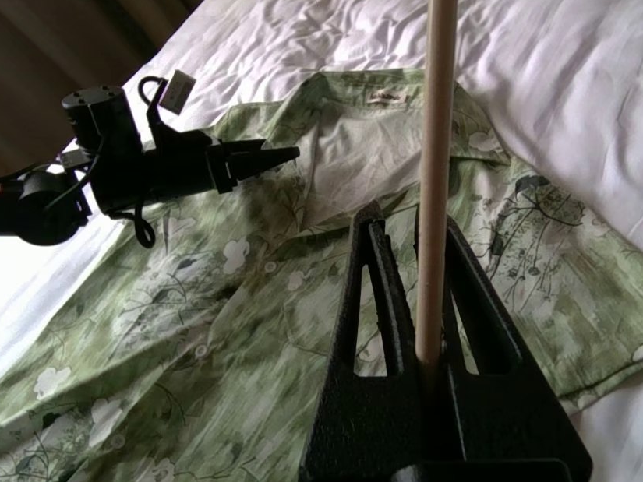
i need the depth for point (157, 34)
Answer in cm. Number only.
152.1
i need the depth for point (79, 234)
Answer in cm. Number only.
72.4
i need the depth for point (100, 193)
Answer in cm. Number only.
51.7
